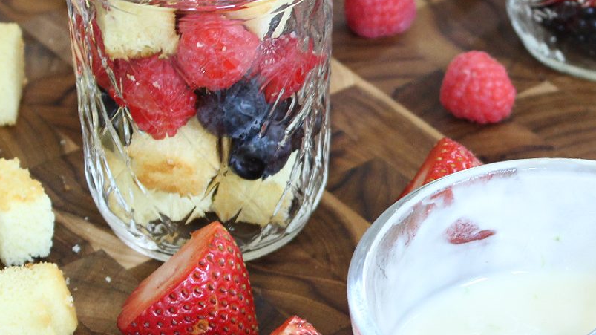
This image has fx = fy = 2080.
<question>Say which is more distant from the camera: the spot at pixel (182, 44) or the spot at pixel (539, 99).</question>
<answer>The spot at pixel (539, 99)</answer>
<question>Please report the distance between the lens and the pound cake cube near (11, 211).</question>
<answer>Approximately 0.55 m</answer>
<question>Roughly how far is the raspberry near (214, 50) from the pound cake cube near (11, 211) in the actual scene?</question>
<answer>Approximately 0.08 m</answer>
<question>From where this photo was taken, how far away is the raspberry near (214, 50)?</question>
<answer>Approximately 0.52 m</answer>
<question>So how far away from us is the spot at pixel (293, 191) in this picture?</question>
<answer>Approximately 0.57 m</answer>
<question>What's the z-distance of the spot at pixel (554, 237) from the camera?</question>
<answer>Approximately 0.52 m</answer>
